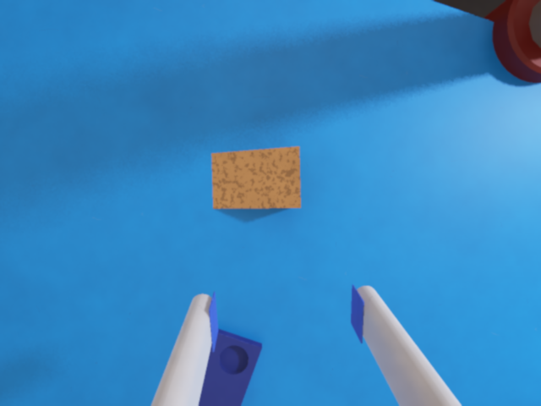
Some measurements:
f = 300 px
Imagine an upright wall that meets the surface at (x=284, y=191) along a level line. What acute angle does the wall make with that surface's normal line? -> about 22 degrees
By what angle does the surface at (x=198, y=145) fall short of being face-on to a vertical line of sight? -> about 0 degrees
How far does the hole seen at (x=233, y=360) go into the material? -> about 0.006 metres
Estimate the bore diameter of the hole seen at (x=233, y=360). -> about 0.027 metres
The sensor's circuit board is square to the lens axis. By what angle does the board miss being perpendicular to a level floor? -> about 87 degrees
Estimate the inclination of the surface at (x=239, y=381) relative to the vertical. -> about 90 degrees
